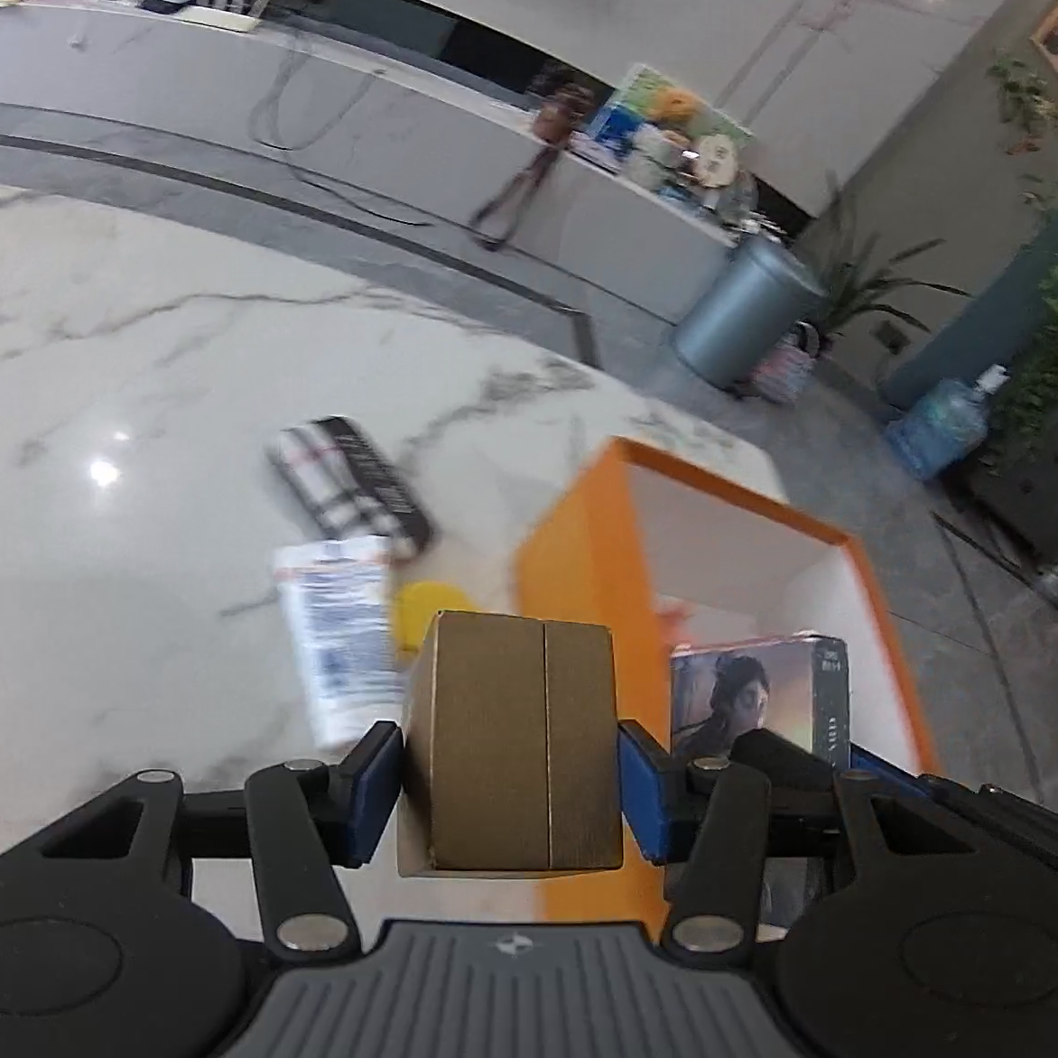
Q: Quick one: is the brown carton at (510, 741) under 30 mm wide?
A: no
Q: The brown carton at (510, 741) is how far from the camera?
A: The brown carton at (510, 741) sits about 13.7 cm away.
